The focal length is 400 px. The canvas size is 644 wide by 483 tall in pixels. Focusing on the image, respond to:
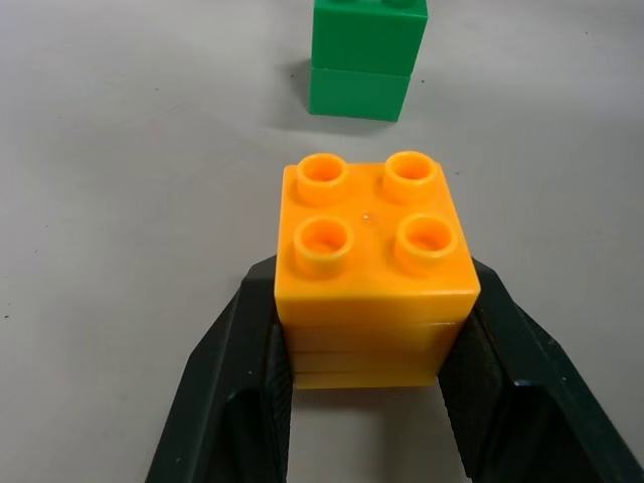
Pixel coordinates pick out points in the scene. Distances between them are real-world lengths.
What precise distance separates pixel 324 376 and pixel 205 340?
30 mm

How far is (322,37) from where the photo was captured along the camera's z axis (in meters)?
0.12

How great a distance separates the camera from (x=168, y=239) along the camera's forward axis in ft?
0.36

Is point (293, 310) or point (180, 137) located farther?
point (180, 137)

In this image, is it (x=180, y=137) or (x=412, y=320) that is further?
(x=180, y=137)

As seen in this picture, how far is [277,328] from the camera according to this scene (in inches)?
2.67

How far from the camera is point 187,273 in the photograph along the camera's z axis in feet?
0.35

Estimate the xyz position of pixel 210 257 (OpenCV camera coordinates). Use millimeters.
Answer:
(-31, 5, 109)

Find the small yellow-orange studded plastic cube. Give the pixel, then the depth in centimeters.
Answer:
[374, 265], 6.9 centimeters

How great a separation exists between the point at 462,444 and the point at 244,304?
47 millimetres

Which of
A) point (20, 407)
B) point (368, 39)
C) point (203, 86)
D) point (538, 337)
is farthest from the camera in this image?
point (203, 86)

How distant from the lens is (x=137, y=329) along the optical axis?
0.10 metres

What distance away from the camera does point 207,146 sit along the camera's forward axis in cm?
13.2

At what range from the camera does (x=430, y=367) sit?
0.08 metres

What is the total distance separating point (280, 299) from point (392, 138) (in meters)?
0.09

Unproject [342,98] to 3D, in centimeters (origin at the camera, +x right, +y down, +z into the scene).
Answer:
(0.6, -4.9, 13.9)

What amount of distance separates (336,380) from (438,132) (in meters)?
0.10

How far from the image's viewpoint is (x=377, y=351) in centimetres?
7.7
